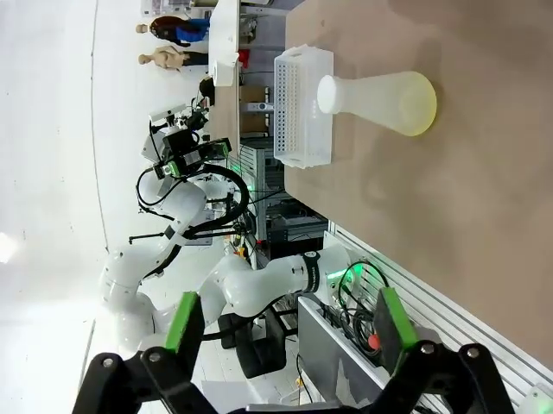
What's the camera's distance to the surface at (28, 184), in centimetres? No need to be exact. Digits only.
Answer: 394
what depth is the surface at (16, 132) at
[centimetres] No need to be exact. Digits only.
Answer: 367
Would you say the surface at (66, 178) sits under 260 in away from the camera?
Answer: yes
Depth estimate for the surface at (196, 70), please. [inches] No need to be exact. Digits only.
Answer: 181
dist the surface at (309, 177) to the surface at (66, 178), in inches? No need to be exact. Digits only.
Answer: 191
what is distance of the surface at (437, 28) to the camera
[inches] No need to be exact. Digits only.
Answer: 14
